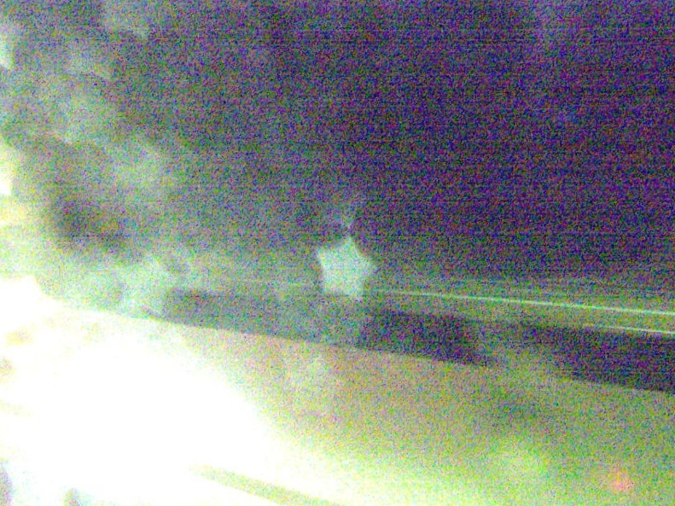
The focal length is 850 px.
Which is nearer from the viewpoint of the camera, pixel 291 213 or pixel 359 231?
pixel 359 231

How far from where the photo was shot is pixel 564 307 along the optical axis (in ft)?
64.4

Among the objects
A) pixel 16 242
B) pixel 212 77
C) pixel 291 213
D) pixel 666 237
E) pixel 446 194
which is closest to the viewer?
pixel 666 237

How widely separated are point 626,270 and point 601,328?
1692cm

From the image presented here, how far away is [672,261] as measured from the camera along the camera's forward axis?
3017 centimetres

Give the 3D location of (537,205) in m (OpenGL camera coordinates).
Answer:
(9.52, 2.22, -40.14)

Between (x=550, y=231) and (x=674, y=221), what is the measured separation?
5.59 meters

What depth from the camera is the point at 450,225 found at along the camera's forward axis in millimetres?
42768

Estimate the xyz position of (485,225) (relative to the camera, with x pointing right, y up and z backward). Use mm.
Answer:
(7159, 1294, -40940)

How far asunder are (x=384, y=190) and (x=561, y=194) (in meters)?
11.1

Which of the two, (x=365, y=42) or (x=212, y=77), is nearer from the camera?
(x=365, y=42)

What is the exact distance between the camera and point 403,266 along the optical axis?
4148cm

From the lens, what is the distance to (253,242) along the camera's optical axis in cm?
5166

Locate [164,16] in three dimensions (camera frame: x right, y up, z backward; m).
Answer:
(-0.51, 0.68, -2.49)

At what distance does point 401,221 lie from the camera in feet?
144

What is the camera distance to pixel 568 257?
3661cm

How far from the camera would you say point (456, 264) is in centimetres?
3967

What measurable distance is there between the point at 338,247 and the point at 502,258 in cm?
1084

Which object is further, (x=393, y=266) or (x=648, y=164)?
(x=393, y=266)

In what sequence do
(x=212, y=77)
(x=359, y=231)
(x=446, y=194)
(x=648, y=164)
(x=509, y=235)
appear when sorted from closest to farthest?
(x=648, y=164)
(x=509, y=235)
(x=446, y=194)
(x=359, y=231)
(x=212, y=77)

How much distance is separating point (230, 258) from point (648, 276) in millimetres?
27035

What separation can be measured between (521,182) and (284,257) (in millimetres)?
14091

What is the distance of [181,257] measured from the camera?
5383 cm
